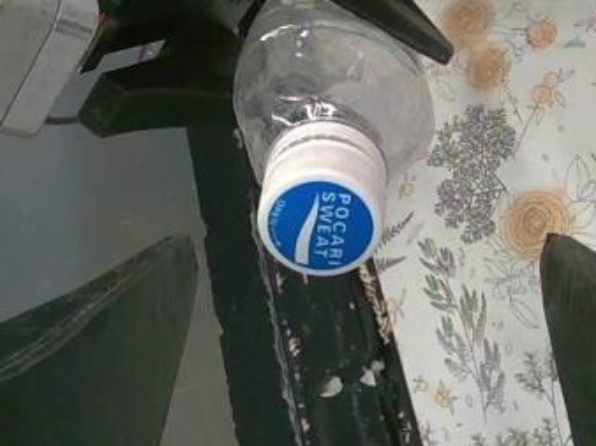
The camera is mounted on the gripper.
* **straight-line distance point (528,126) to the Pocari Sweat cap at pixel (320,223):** 269 millimetres
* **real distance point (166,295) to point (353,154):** 56 millimetres
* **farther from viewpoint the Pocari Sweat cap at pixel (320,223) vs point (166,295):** the Pocari Sweat cap at pixel (320,223)
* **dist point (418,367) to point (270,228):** 271 millimetres
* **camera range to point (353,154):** 163 millimetres
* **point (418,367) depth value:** 408 millimetres
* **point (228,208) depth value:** 545 millimetres
